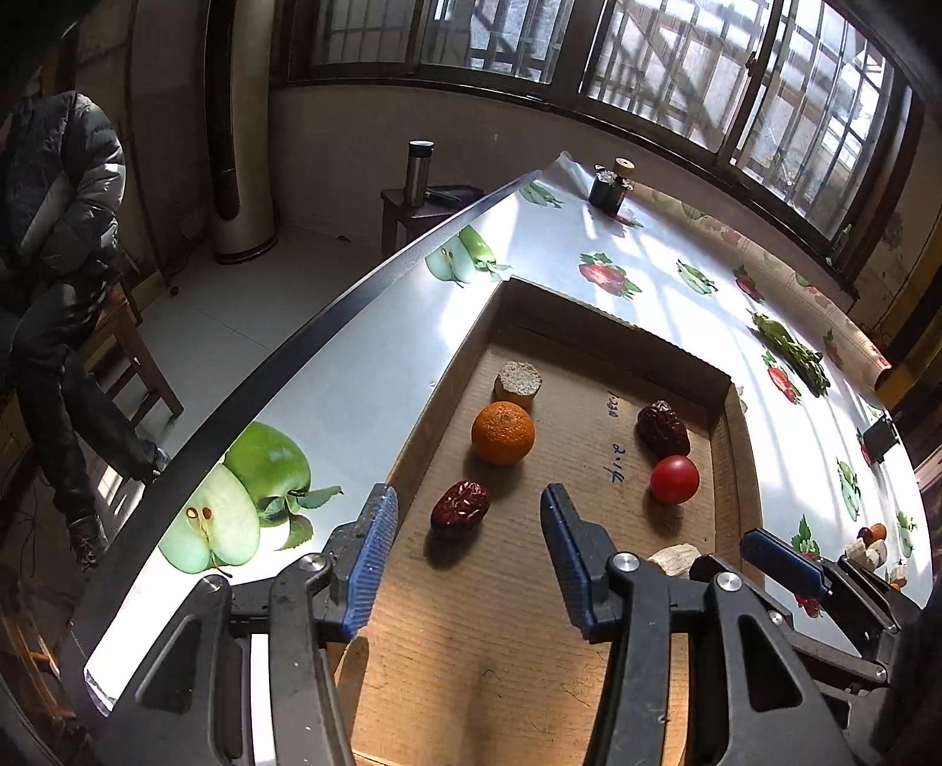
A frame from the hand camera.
(1) So the gripper opens to 77 mm. Is the orange at (501, 432) narrow enough for it? Format: JSON
Solution: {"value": true}
(2) Fingers open to 60 mm. Is the wrinkled red date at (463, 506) too wide for them? Format: JSON
Solution: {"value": false}
(3) To move the orange at (501, 432) onto the spot where the wrinkled red date at (463, 506) is, which way and how far in camera left/right, up/down and forward/back? I need it in mm. No need to be exact. Positive means right and down and forward. Format: JSON
Solution: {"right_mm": -19, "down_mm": 32, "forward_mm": -22}
